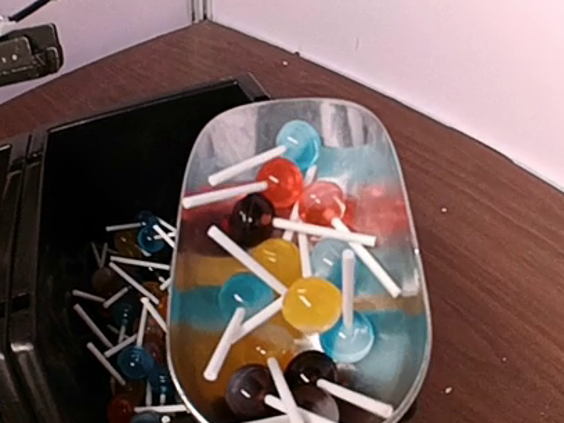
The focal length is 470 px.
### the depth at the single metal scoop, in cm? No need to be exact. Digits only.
13

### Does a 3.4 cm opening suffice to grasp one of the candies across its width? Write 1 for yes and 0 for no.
1

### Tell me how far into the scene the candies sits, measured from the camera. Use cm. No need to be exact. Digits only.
11

